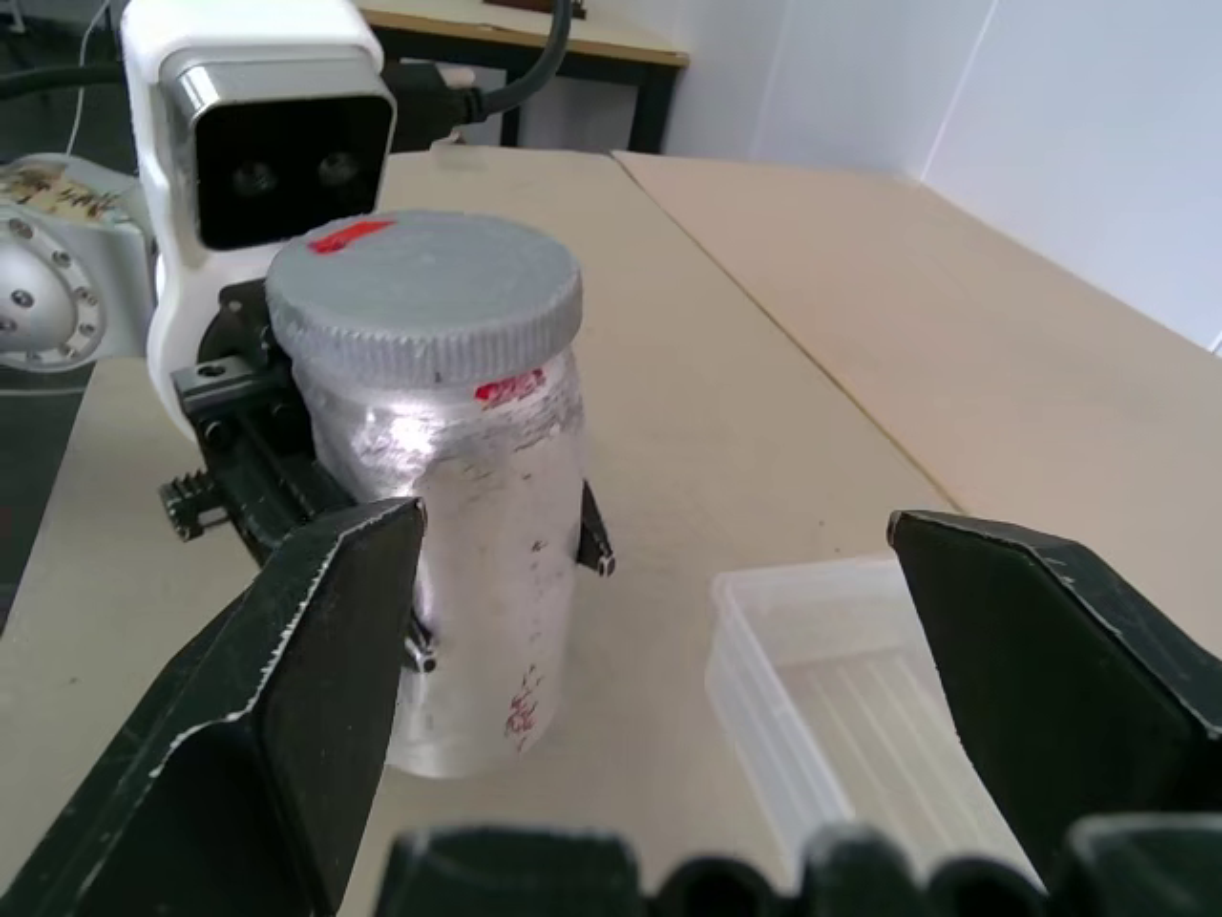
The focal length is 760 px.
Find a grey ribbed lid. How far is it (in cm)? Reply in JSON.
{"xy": [409, 297], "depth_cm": 12.6}
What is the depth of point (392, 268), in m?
0.133
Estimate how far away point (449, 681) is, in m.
0.165
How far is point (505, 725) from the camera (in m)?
0.183
